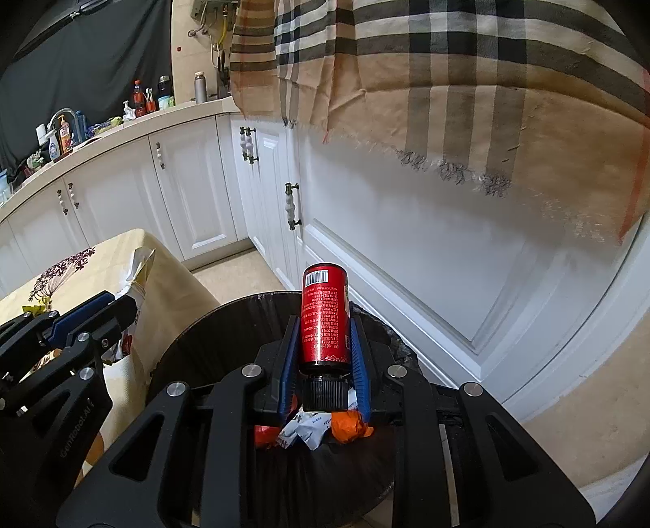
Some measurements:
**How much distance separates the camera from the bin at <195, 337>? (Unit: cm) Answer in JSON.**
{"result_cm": 26.3}

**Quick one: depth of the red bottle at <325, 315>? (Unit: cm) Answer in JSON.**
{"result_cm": 11.0}

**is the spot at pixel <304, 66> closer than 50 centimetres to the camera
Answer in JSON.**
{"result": true}

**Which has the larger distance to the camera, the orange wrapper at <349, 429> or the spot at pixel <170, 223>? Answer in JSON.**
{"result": "spot at pixel <170, 223>"}

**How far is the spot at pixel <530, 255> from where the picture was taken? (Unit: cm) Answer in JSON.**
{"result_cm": 17.7}

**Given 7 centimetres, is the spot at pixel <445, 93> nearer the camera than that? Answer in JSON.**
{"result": false}

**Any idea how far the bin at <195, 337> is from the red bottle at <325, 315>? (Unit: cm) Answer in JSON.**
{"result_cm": 23.0}

